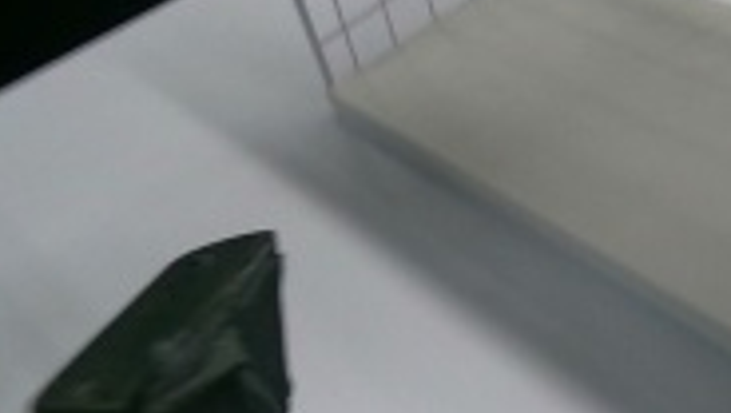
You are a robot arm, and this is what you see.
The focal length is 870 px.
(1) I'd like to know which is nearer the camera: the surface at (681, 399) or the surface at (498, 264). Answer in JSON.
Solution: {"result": "surface at (681, 399)"}
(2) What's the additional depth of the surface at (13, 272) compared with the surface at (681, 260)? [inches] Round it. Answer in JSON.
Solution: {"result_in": 5}
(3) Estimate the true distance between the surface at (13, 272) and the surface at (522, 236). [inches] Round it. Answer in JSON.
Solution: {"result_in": 9}
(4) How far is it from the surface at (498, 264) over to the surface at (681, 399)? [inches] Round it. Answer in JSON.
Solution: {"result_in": 4}
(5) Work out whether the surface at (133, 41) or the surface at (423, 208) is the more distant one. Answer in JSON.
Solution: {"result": "surface at (133, 41)"}
